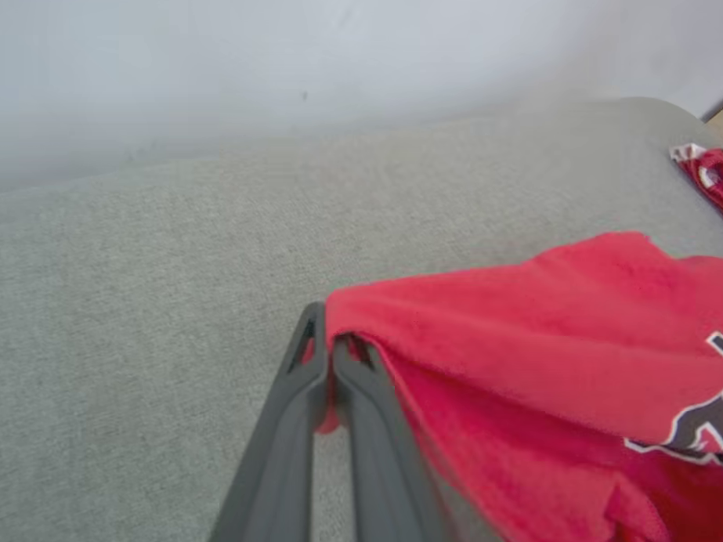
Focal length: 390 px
Does point <482, 12> lie beyond 20 centimeters of the camera? True or false?
Answer:
True
How far is point <435, 102> from me, looking through this camera?
Answer:
51 centimeters
When you look at this photo, can you tell me which of the two, point <126, 235> or point <423, 235>, is positioned farther away from the camera that took it?
Answer:
Point <423, 235>
Measure the straight-line distance from point <106, 254> to point <435, 102>.
Answer:
45 centimeters
How much is the distance from point <43, 226> to point <364, 259>?
Answer:
17 centimeters
For the log: distance between point <482, 12> and point <423, 235>?
Answer:
33 centimeters
Camera distance of point <43, 226>?
Answer:
18 centimeters
